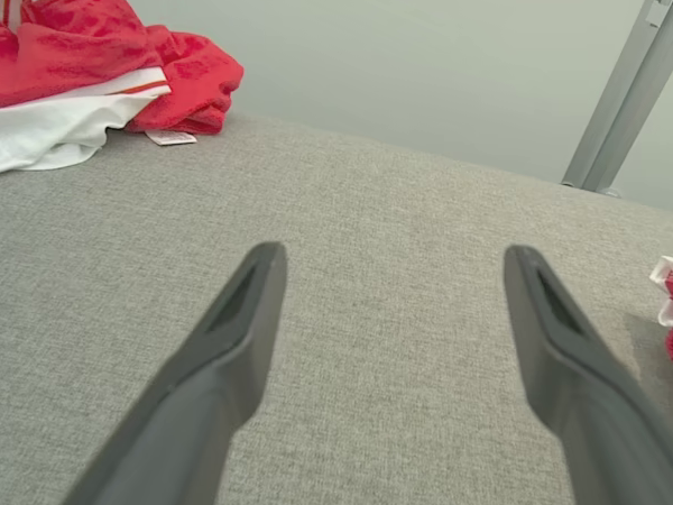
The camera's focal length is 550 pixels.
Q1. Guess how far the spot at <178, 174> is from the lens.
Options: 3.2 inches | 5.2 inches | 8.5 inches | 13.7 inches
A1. 13.7 inches

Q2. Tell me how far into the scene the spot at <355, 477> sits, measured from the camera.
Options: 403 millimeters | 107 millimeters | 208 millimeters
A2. 208 millimeters

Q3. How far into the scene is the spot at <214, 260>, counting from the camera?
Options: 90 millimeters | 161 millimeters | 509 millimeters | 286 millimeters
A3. 286 millimeters

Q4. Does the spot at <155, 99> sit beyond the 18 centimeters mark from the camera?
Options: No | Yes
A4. Yes

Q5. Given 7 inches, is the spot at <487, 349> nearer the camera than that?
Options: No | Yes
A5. No

